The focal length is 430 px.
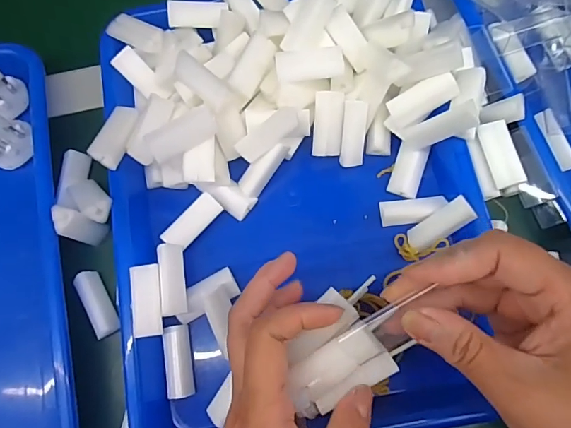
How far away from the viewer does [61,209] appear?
0.28 metres

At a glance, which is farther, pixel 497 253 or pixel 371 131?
pixel 371 131

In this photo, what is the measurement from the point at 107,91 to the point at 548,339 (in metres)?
0.32

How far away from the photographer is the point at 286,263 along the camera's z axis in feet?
0.78

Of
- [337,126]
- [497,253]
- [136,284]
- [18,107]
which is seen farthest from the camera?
[18,107]

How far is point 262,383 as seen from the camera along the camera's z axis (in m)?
0.18

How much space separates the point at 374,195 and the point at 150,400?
20.5 centimetres

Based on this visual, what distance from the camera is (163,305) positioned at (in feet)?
0.90

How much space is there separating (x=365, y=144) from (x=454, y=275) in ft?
0.50

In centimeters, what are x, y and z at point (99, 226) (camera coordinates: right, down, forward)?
(-12.8, 0.9, 29.6)

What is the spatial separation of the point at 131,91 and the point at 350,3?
178 millimetres

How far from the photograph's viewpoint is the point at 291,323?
7.70 inches

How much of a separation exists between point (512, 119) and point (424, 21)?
94 mm

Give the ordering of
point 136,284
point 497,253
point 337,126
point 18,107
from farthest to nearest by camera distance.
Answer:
point 18,107 > point 337,126 > point 136,284 > point 497,253

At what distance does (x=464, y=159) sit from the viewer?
0.29 m

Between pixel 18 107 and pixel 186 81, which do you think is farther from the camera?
pixel 18 107

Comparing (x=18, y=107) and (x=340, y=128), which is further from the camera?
(x=18, y=107)

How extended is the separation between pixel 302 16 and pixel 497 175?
6.71 inches

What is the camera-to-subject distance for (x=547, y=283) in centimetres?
17.0

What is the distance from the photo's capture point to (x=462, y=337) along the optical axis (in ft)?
0.60

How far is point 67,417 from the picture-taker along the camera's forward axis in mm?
262

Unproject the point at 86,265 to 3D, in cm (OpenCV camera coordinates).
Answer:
(-14.3, 3.7, 30.6)

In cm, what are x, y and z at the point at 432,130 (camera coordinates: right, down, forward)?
(10.1, -5.7, 29.3)
